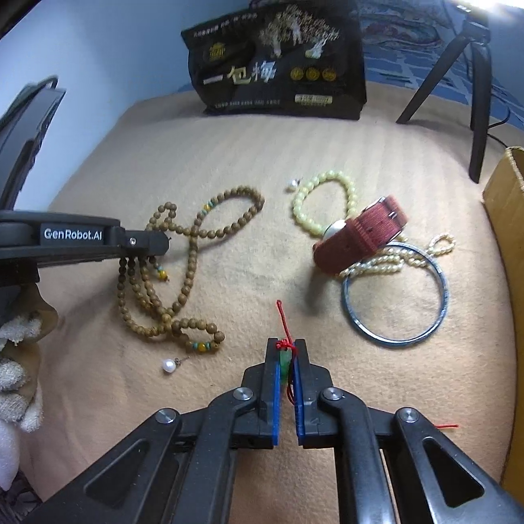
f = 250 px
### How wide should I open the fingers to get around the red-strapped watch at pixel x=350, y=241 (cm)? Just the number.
2.0

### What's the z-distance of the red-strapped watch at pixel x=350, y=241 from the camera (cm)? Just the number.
11.3

